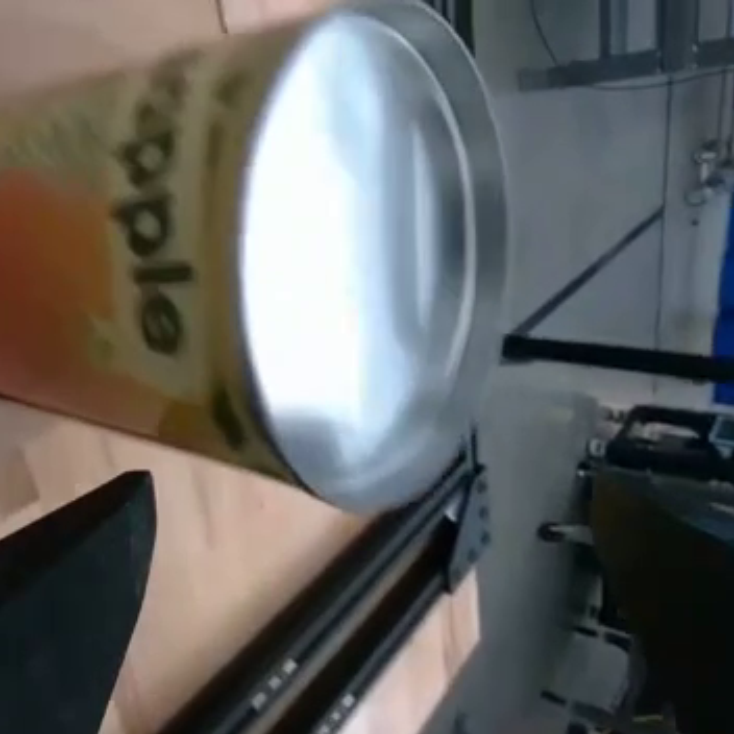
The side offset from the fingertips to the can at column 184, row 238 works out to 3 centimetres left.
